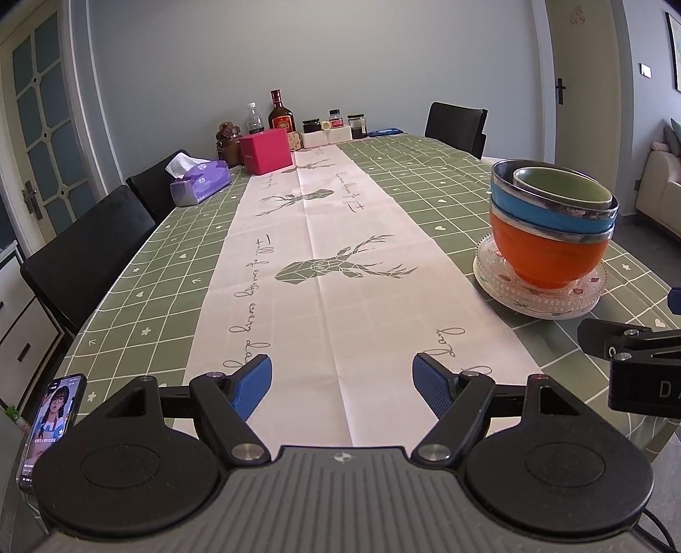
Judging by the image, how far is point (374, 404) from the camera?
0.719 ft

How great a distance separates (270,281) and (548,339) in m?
0.31

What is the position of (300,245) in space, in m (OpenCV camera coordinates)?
(-0.058, -0.056, 0.449)

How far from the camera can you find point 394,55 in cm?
105.3

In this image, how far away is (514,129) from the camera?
4.195ft

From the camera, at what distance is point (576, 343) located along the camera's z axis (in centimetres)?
22.2

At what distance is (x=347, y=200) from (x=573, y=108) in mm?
2770

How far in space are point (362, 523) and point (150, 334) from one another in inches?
14.39

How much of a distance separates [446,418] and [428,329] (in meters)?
0.21

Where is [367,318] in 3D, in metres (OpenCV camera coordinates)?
(0.025, 0.033, 0.299)

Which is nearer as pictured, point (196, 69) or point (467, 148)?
point (467, 148)

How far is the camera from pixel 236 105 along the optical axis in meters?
1.08

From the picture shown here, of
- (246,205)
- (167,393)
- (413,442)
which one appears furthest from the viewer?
(246,205)

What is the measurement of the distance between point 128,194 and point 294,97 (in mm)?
782

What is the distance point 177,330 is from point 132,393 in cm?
27.8

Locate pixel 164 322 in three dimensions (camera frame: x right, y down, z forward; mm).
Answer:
(-213, 46, 340)

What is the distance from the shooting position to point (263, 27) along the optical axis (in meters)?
0.92

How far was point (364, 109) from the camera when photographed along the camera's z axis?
1.17m

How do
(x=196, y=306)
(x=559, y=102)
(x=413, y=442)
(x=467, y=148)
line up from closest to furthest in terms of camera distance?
(x=413, y=442) → (x=196, y=306) → (x=467, y=148) → (x=559, y=102)

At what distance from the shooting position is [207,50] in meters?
0.93

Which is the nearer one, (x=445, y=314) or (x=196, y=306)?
(x=445, y=314)

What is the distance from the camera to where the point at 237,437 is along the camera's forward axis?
0.212 feet

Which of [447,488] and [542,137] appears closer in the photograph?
[447,488]
